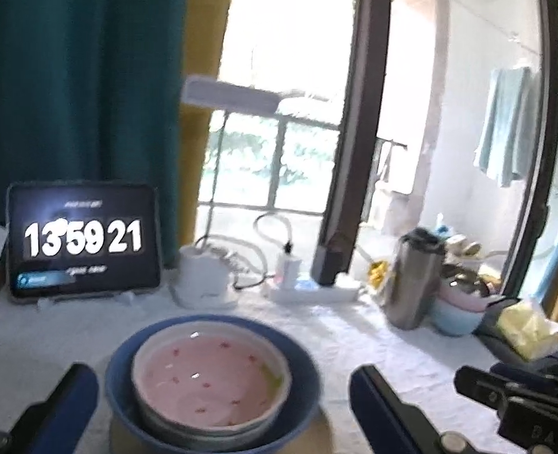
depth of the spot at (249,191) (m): 2.3
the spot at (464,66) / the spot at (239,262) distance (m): 2.6
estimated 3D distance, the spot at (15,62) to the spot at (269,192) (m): 2.0
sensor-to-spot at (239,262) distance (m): 0.7
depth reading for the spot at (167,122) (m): 0.5
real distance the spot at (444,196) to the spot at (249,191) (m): 1.5
